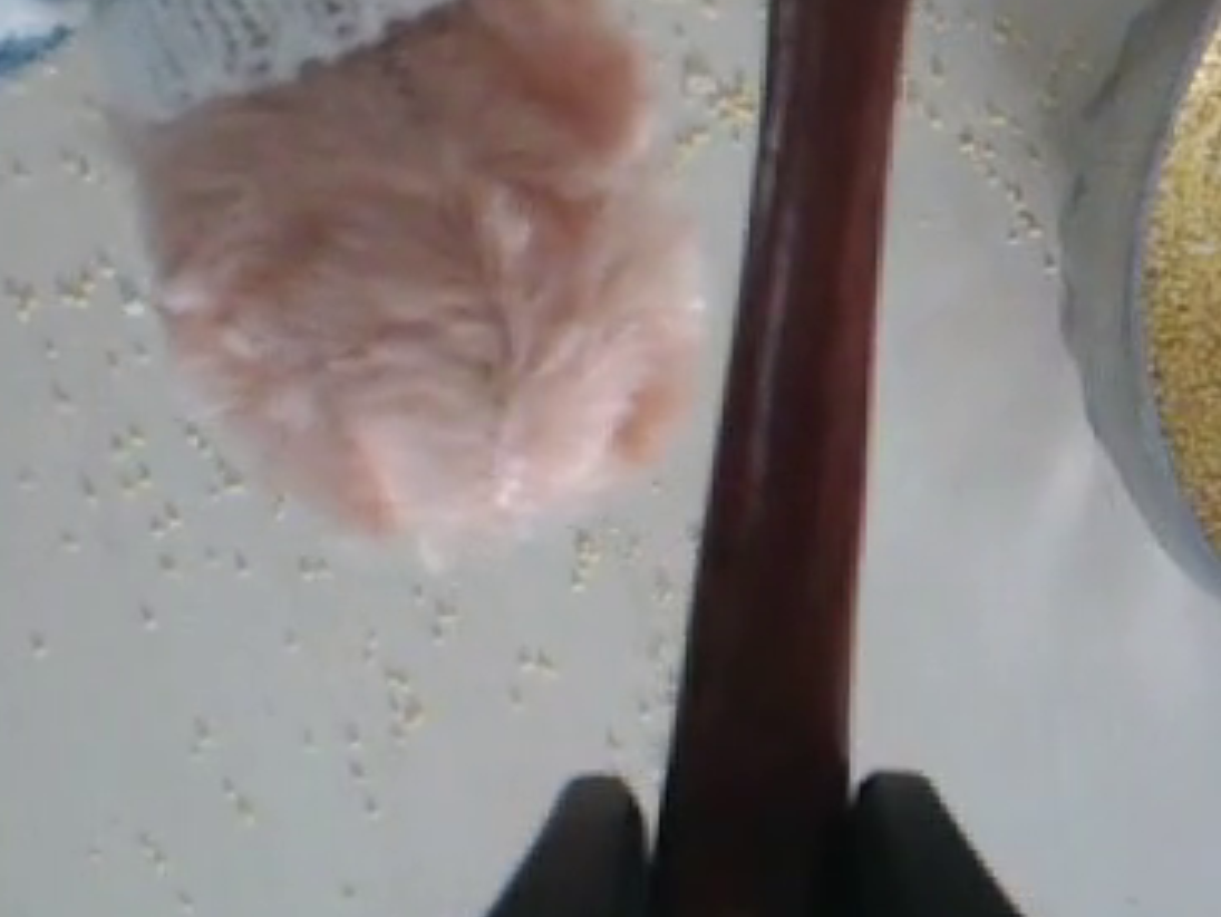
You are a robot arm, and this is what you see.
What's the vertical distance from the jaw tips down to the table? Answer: 16.3 centimeters.
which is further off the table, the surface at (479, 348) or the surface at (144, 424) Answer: The surface at (479, 348).
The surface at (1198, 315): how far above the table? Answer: 4.3 centimeters.
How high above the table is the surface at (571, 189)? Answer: 13.0 centimeters.
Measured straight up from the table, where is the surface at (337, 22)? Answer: 12.1 centimeters.
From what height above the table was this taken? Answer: 26.9 centimeters.
